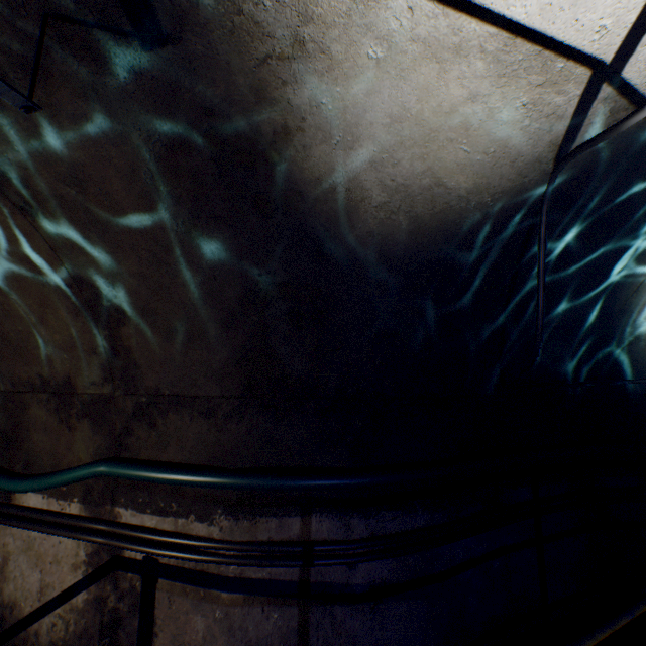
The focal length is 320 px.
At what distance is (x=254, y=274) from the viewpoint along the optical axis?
2262mm

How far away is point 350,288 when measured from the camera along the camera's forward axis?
91.4 inches

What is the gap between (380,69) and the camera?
4.79 ft

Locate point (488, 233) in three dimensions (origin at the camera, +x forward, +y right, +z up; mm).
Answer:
(2314, 1183, 640)

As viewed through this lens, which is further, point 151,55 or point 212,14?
point 151,55

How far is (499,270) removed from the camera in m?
2.61

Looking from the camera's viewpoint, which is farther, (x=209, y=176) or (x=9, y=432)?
(x=9, y=432)

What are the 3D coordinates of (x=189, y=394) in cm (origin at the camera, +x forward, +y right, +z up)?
(264, -109, -58)

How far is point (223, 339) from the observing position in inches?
96.6

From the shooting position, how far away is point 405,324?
101 inches

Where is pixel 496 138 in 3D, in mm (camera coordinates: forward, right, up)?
(1798, 964, 1025)

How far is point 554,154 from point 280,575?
11.2ft

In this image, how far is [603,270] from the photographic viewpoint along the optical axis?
9.95 ft

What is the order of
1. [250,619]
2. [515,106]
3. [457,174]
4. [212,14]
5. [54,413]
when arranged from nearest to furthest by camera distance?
[212,14], [515,106], [457,174], [250,619], [54,413]

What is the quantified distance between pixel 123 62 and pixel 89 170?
2.38 ft

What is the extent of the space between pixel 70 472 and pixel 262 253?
2587mm

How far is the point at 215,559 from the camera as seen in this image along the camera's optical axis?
2.40 m

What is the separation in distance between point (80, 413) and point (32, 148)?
224cm

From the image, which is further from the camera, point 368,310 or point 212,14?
point 368,310

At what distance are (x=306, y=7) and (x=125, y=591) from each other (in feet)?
13.2

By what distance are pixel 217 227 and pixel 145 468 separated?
201 cm

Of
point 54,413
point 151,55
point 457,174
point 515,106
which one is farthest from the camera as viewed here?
point 54,413

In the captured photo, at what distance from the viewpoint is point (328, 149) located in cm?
176
